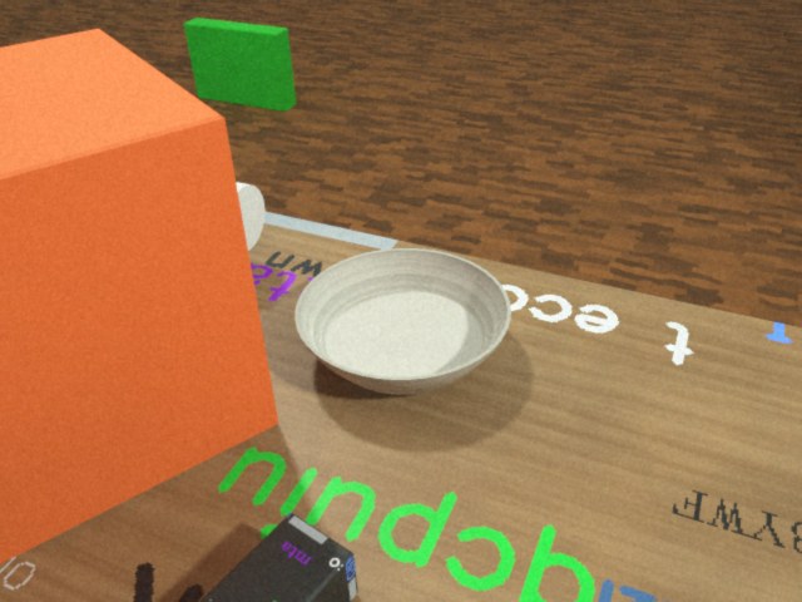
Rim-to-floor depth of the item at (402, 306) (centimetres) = 1.5 cm
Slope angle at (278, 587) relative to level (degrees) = 0 deg
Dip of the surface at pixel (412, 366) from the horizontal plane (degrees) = 0 deg
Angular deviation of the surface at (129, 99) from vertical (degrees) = 90 deg
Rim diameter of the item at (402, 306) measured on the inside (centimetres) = 7.8 cm
